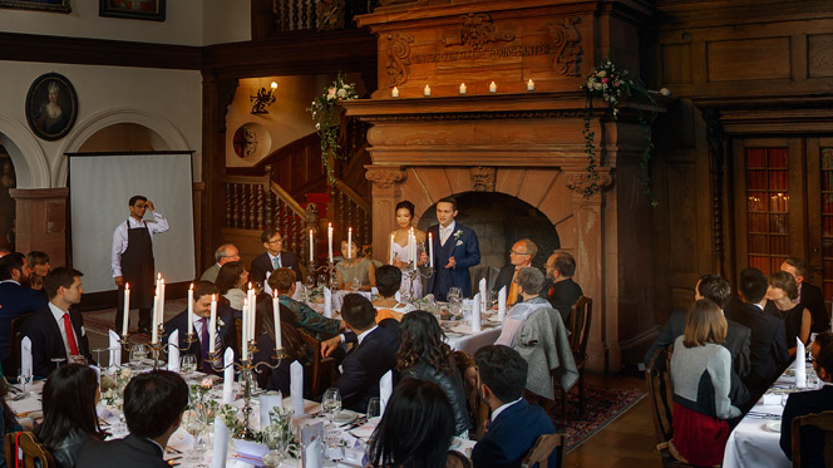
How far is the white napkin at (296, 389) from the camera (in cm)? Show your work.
Edges: (295, 360), (298, 417)
Real span ≈ 29.3 cm
Span in pixels = √((298 - 295)² + (417 - 360)²) = 57 px
Focal length ≈ 930 px
Depth = focal length × real span / span in pixels = 930 × 29.3 / 57 = 478.1 cm
